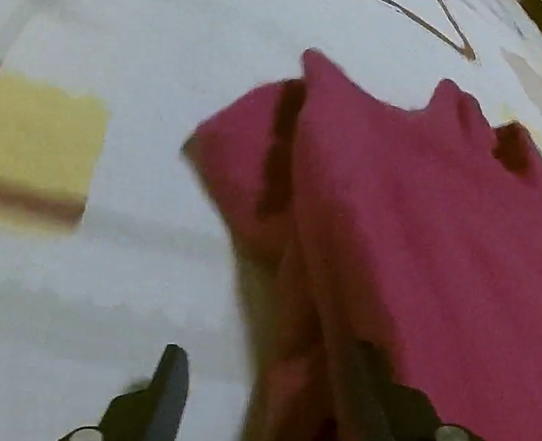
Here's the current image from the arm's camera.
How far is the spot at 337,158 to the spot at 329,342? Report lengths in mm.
around 73 millimeters
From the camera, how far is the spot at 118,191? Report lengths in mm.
around 160 millimeters
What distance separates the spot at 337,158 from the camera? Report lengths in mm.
around 170 millimeters
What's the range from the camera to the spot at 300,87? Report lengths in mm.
around 207 millimeters
